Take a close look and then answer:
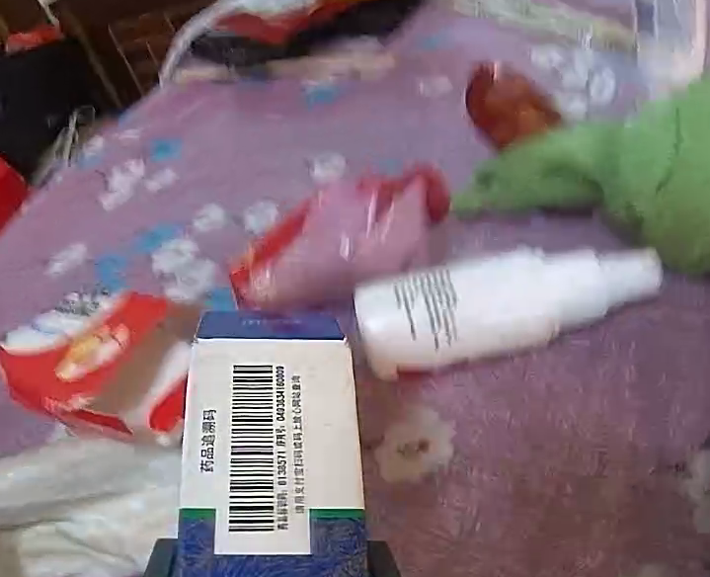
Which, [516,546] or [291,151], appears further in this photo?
[291,151]

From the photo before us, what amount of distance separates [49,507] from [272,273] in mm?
110

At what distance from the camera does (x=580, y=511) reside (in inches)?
5.71

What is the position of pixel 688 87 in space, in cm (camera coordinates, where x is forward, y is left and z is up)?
(18.3, -11.8, 7.5)

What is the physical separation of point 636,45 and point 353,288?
0.839 ft

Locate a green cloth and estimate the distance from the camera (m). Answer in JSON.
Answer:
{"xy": [701, 172], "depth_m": 0.168}

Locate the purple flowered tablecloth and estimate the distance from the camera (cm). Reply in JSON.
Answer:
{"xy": [573, 557], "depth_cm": 13.6}

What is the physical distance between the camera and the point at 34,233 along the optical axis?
1.154 ft

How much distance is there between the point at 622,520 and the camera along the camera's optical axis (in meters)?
0.14

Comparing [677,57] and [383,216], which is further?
[677,57]

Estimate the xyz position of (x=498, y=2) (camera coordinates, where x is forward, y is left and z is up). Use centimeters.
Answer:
(45.1, -12.2, 23.7)

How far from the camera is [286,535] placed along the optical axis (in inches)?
3.80

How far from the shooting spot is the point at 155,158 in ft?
1.25

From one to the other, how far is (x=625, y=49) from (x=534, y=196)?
0.21 meters

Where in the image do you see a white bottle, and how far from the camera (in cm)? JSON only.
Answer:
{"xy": [493, 308], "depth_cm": 17.7}

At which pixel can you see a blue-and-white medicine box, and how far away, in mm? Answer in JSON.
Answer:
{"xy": [271, 466], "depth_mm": 105}

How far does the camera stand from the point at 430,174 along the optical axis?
20.9 centimetres

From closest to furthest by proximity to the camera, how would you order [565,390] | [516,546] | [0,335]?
[516,546], [565,390], [0,335]

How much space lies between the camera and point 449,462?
0.17 metres

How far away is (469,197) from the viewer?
0.25 meters

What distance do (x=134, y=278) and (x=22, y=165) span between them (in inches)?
39.61
